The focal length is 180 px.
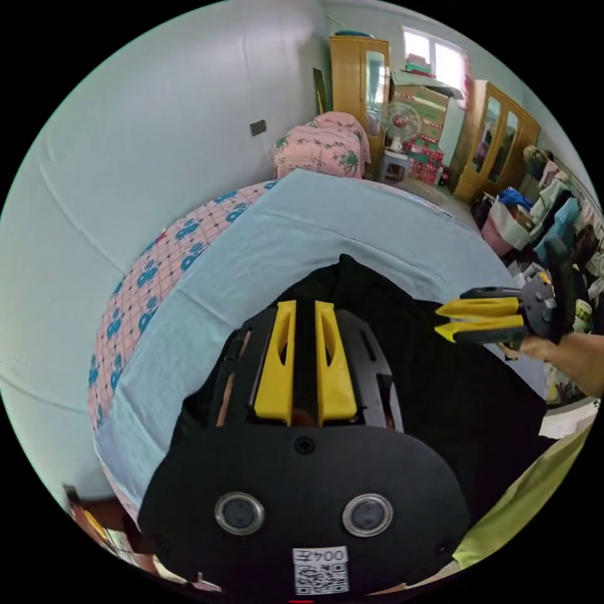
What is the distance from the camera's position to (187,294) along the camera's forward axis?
44.1cm

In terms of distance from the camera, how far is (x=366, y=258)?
43.9cm

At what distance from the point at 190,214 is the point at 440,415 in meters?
1.087

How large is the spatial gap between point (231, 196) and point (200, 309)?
564 millimetres

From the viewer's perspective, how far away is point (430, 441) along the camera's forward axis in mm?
226

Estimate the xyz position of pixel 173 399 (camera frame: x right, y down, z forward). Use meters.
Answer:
(-0.305, 0.213, 0.318)

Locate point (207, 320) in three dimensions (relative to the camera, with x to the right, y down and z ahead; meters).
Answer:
(-0.240, 0.030, 0.404)

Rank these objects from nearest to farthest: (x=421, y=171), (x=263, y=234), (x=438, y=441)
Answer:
1. (x=438, y=441)
2. (x=263, y=234)
3. (x=421, y=171)

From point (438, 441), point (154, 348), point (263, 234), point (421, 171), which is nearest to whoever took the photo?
point (438, 441)

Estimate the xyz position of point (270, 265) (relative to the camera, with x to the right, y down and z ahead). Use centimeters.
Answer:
(-8.8, -11.4, 45.9)

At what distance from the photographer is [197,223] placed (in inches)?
24.22

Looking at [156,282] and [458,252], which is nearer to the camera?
[458,252]

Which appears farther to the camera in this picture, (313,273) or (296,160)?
(296,160)

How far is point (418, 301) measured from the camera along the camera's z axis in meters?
0.334

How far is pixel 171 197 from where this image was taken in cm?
71.2

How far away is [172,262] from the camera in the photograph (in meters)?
0.539

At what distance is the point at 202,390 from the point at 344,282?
14.52 inches

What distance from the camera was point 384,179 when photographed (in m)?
1.936

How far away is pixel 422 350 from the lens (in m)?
0.295

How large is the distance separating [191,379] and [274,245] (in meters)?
0.408

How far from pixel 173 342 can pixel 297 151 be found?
1.524 m

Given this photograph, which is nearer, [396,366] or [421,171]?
[396,366]

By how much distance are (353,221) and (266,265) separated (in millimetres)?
287
